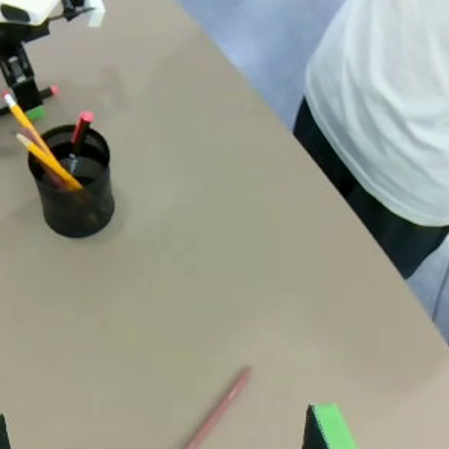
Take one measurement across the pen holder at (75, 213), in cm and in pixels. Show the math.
Real size ~ 12.0 cm
Opposite edges: (65, 125), (75, 236)
Size in the image = sqrt((75 - 65)**2 + (236 - 125)**2) = 111 px
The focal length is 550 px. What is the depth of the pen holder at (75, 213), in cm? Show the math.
Distance from the camera = focal length * real size / size in the image = 550 * 12.0 / 111 = 59.5 cm
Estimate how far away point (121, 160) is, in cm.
65.4
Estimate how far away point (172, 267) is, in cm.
59.6
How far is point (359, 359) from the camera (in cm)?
55.2
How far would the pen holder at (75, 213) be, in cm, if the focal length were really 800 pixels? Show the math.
Distance from the camera = focal length * real size / size in the image = 800 * 12.0 / 111 = 86.5 cm
